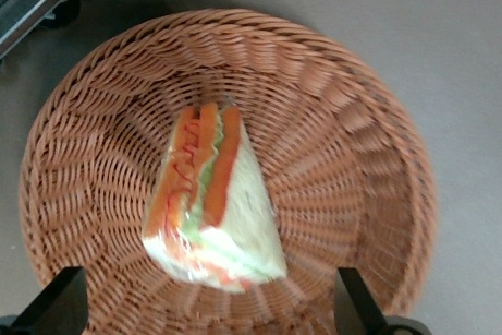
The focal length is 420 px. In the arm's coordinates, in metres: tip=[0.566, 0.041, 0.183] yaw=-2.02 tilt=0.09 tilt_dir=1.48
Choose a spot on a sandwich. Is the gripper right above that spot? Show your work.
Sandwich: at (210, 200)
Where the gripper would land: (230, 218)
Gap right in the picture ≈ -0.012 m
Gap up in the picture ≈ 0.008 m
Picture right, in the arm's axes = (cos(yaw), sin(yaw)) = (cos(-2.02), sin(-2.02)) = (-0.434, -0.901)
Picture up, in the arm's axes = (-sin(yaw), cos(yaw)) = (0.901, -0.434)
Move = gap right × picture right + gap up × picture up = -0.012 × (-0.434, -0.901) + 0.008 × (0.901, -0.434) = (0.012, 0.007) m
New position = tip + move = (0.566, 0.041) + (0.012, 0.007) = (0.578, 0.048) m
Length of the move = √(0.012² + 0.007²) = 0.014 m
Lined up (within 0.02 m)? 0.014 < 0.02, so yes
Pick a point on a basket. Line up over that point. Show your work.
Basket: at (353, 123)
Where the gripper would land: (230, 218)
Gap right in the picture ≈ 0.078 m
Gap up in the picture ≈ 0.034 m
Picture right, in the arm's axes = (cos(yaw), sin(yaw)) = (cos(-2.02), sin(-2.02)) = (-0.434, -0.901)
Picture up, in the arm's axes = (-sin(yaw), cos(yaw)) = (0.901, -0.434)
Move = gap right × picture right + gap up × picture up = 0.078 × (-0.434, -0.901) + 0.034 × (0.901, -0.434) = (-0.003, -0.085) m
New position = tip + move = (0.566, 0.041) + (-0.003, -0.085) = (0.563, -0.044) m
Length of the move = √((-0.003)² + (-0.085)²) = 0.085 m
Lined up to begin with (within 0.02 m)? 0.085 ≥ 0.02, so no
